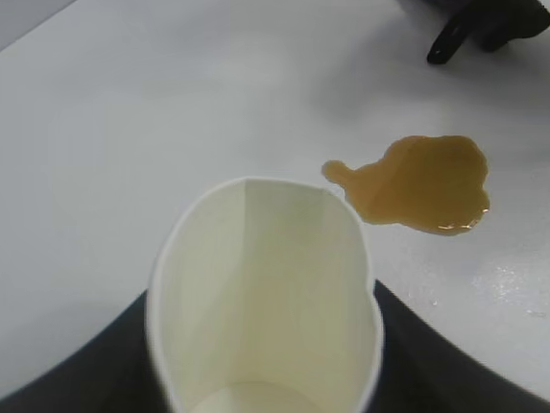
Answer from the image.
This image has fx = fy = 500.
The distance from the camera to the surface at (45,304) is 20.3 cm.
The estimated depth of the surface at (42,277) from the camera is 21.1 cm.
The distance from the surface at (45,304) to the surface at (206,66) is 15.7 cm.
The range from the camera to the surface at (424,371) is 8.1 cm.
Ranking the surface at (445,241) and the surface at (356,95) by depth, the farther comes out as the surface at (356,95).
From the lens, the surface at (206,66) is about 28.7 cm away.
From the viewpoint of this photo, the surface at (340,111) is 26.4 cm away.
